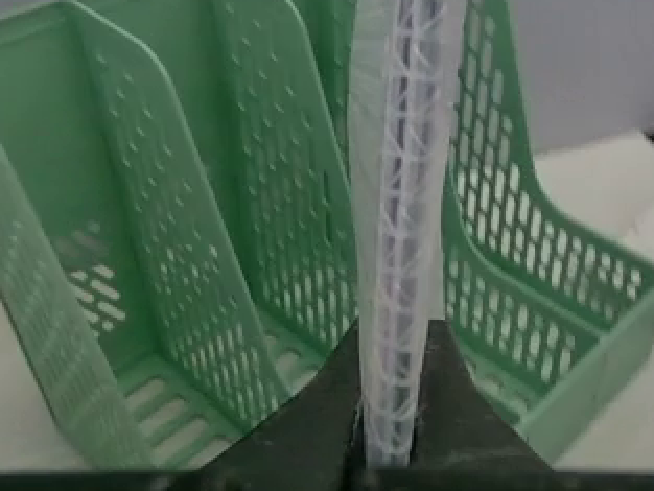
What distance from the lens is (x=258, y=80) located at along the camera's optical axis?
480 mm

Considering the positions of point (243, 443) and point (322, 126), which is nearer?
point (243, 443)

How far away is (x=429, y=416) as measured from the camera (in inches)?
3.76

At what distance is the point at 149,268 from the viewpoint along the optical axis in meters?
0.525

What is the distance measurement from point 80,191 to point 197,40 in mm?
107

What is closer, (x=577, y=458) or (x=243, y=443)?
(x=243, y=443)

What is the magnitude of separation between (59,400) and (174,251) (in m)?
0.112

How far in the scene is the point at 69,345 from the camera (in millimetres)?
415

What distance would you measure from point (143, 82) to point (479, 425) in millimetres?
339

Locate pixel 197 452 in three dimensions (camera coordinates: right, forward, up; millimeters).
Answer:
(-81, 537, -132)

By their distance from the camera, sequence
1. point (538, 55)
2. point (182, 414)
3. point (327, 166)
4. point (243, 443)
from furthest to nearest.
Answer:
point (538, 55) > point (182, 414) > point (327, 166) > point (243, 443)

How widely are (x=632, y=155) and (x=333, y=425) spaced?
740 mm

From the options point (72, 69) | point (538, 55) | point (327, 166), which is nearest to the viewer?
point (72, 69)

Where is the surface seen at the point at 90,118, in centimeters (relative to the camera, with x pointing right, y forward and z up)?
(-12.4, 45.7, 6.8)

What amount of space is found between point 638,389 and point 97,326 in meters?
0.367

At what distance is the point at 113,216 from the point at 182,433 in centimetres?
15.1

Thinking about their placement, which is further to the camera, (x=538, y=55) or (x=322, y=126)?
(x=538, y=55)

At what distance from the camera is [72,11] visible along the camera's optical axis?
0.421 m

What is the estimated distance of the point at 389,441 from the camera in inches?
3.62

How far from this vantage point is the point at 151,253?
20.09 inches

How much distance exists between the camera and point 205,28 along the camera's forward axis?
481 mm

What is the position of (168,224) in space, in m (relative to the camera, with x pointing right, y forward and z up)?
(-0.086, 0.468, 0.011)

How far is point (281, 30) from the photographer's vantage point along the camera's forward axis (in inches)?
17.27
